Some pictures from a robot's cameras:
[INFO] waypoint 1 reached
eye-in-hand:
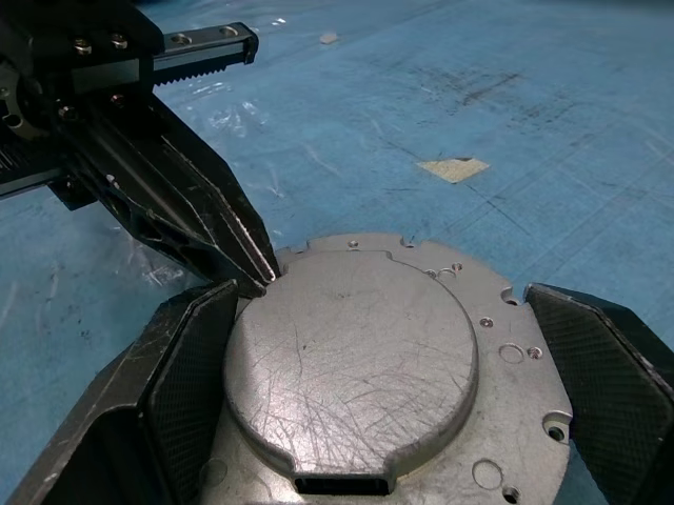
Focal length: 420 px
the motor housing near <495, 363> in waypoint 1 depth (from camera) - 83 mm
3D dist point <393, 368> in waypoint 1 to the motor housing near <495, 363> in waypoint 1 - 21 mm
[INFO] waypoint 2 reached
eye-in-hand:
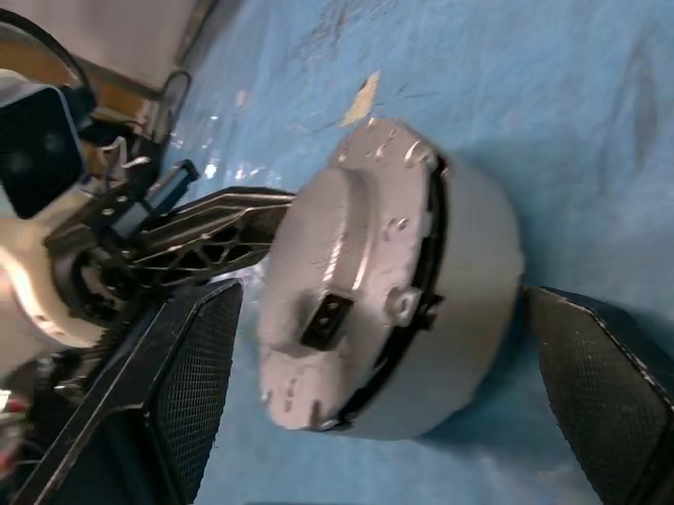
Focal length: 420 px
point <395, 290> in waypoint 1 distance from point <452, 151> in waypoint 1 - 158 mm
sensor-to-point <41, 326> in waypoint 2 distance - 173 mm
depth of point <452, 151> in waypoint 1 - 229 mm
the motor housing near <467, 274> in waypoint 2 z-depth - 92 mm
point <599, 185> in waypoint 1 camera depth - 193 mm
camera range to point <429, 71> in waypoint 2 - 172 mm
